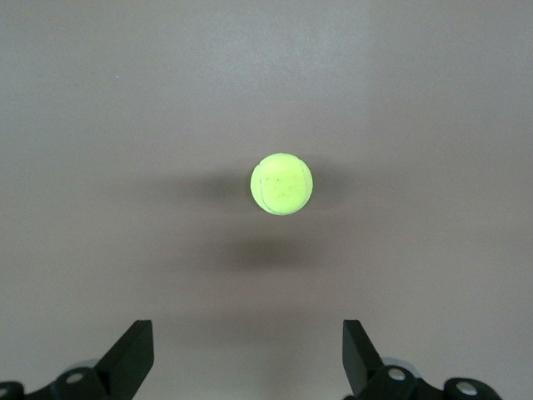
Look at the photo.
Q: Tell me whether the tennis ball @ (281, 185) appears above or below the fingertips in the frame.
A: Above.
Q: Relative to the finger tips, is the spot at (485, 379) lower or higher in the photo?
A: Lower.
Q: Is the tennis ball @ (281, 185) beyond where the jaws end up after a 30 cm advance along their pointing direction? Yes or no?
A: No.
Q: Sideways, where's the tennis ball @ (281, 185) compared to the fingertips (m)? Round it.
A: Right 0.02 m.
